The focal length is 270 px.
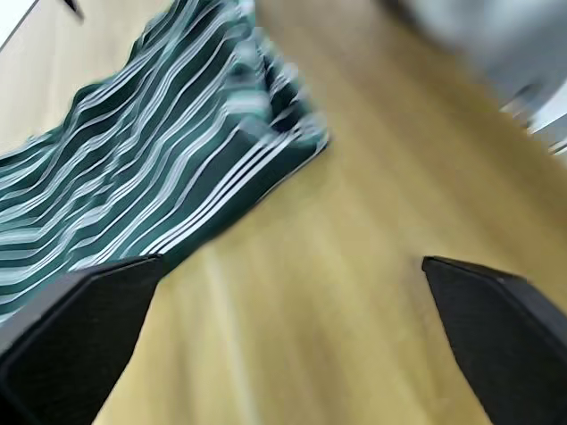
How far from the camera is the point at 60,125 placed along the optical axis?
27.9 cm

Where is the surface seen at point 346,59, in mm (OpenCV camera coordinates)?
(34, -84, 155)

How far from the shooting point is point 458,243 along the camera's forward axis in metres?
0.098

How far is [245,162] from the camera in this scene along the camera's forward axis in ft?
0.477

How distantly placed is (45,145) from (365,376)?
0.354m

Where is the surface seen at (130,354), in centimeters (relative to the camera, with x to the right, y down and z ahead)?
(-4.3, 4.0, 7.4)

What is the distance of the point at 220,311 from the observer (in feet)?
0.428

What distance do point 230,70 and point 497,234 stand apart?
0.170m

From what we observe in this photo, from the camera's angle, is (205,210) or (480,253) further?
(205,210)

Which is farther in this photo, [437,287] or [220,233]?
[220,233]

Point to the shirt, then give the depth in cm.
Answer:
[159,168], 18.6 cm

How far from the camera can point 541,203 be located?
9.2 centimetres

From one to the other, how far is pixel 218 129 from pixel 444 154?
0.118 meters

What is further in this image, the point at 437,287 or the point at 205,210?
the point at 205,210

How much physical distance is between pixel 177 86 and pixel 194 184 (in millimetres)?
92

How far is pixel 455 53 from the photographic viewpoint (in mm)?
128

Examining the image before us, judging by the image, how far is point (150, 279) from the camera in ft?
0.277

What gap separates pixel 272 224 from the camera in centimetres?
13.6
